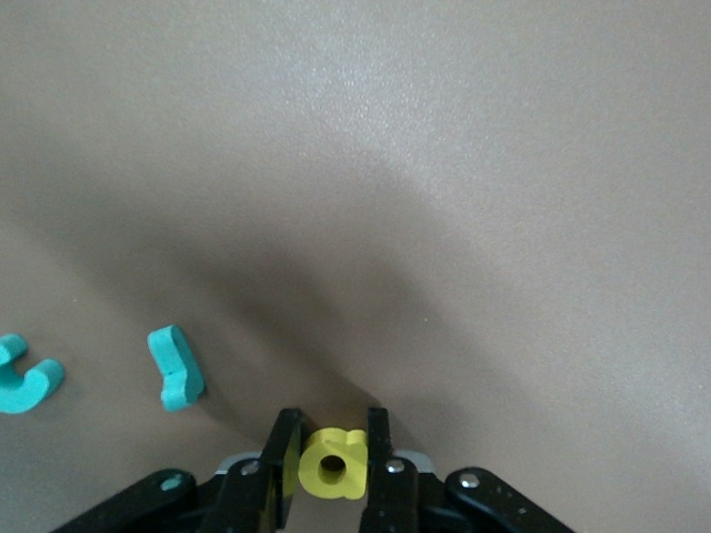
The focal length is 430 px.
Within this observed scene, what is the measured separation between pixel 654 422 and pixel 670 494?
0.113 ft

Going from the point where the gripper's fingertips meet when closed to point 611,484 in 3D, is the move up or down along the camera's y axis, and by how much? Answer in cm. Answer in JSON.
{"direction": "down", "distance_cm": 2.3}

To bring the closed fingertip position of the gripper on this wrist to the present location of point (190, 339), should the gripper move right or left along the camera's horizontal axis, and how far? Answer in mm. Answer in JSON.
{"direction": "left", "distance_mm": 48}

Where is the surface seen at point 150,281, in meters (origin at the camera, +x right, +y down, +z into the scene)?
(-0.070, 0.003, 0.143)

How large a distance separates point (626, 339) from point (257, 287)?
134 mm

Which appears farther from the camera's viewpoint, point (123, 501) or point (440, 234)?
point (440, 234)

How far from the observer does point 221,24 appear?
0.420 ft

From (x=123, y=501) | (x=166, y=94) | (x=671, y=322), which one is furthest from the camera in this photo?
(x=671, y=322)

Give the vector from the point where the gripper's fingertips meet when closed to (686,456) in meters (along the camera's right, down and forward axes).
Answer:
(0.140, 0.011, 0.005)

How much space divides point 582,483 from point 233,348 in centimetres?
14.6

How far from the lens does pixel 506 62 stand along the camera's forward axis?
0.134 m

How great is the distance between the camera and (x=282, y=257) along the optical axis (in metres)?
0.144

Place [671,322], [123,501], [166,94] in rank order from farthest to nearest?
[671,322], [166,94], [123,501]

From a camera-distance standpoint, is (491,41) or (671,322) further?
(671,322)

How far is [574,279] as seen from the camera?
151mm

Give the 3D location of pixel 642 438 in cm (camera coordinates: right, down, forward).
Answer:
(11.1, 6.5, 16.6)

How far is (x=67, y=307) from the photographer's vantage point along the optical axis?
0.472 feet

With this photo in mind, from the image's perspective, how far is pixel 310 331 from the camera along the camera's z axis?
150 mm

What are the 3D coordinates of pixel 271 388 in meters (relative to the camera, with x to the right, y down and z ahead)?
(-0.031, 0.042, 0.154)

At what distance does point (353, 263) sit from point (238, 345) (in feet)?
0.163

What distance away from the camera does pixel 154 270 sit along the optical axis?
14.3 cm

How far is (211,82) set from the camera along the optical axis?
5.17 inches

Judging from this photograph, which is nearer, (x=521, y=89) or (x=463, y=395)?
(x=521, y=89)

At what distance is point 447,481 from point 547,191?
0.316ft

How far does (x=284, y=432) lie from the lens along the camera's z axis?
0.142 metres

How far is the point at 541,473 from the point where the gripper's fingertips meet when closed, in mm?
84

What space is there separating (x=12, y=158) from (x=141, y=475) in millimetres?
118
